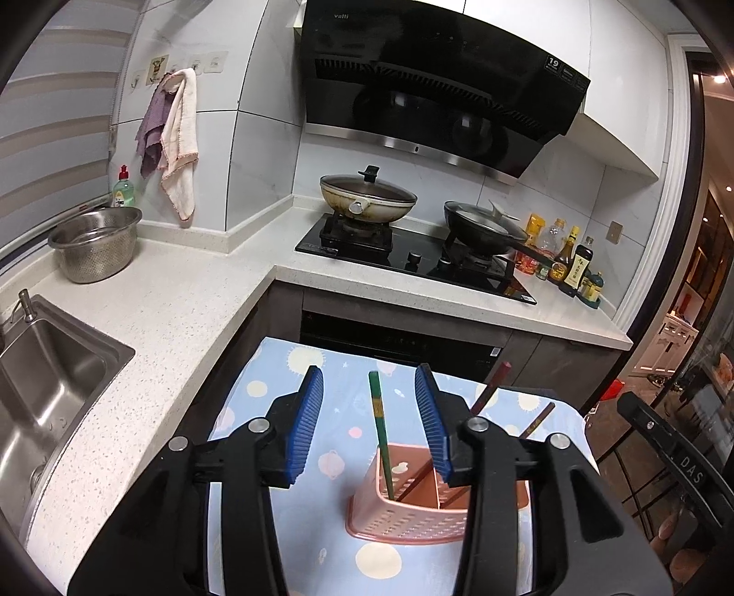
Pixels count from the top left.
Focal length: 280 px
[INFO] lens-to-point x=293, y=207 distance: 112.8 cm
[INFO] the pink caddy camera range: 19.1 cm
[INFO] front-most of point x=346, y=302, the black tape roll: not visible
